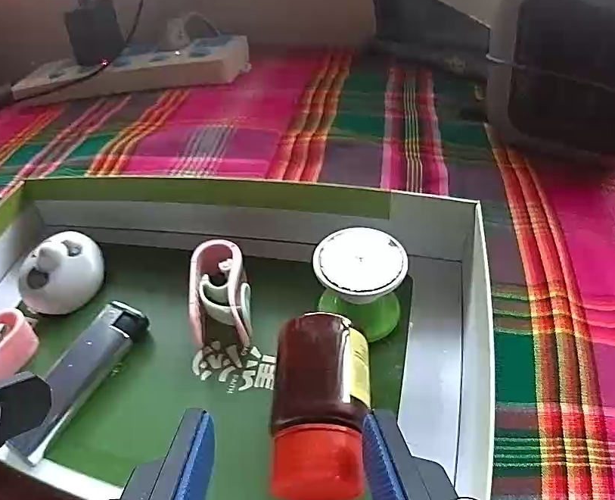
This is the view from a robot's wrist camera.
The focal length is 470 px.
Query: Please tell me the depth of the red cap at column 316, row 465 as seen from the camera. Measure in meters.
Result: 0.11m
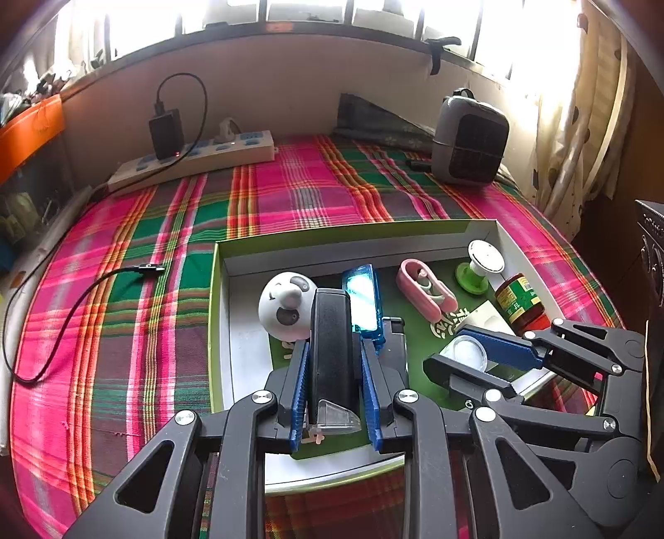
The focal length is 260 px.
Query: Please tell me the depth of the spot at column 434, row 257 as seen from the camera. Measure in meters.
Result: 0.21m
